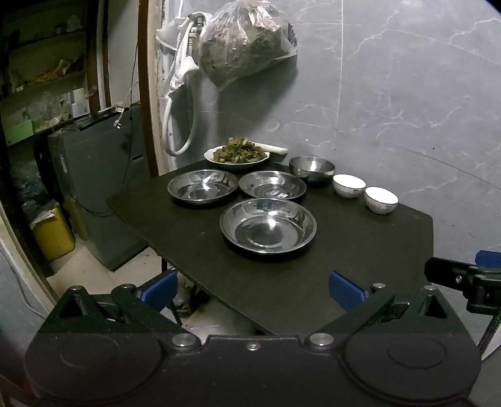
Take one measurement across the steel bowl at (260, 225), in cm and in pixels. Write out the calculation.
True size ≈ 15.1 cm
Edges: (220, 226), (316, 226)
Size in the image = 316 - 220 = 96 px
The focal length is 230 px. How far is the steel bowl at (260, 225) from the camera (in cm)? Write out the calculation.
Depth = focal length * true size / size in the image = 230 * 15.1 / 96 = 36.2 cm
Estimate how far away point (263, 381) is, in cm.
4.3
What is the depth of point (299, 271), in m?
0.302
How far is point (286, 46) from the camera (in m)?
0.490
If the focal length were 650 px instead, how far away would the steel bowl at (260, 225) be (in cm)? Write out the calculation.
Depth = focal length * true size / size in the image = 650 * 15.1 / 96 = 102.2 cm
